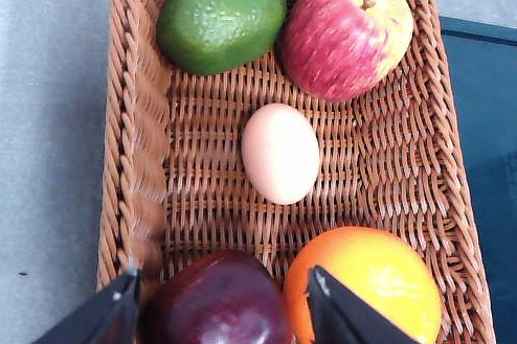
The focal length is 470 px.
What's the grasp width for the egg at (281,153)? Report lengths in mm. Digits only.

43

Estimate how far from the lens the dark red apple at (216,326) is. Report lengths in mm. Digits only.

201

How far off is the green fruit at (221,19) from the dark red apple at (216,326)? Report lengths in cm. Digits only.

15.6

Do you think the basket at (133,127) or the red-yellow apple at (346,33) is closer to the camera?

basket

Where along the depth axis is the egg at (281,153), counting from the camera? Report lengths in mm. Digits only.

257

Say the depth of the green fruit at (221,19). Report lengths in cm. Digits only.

25.4

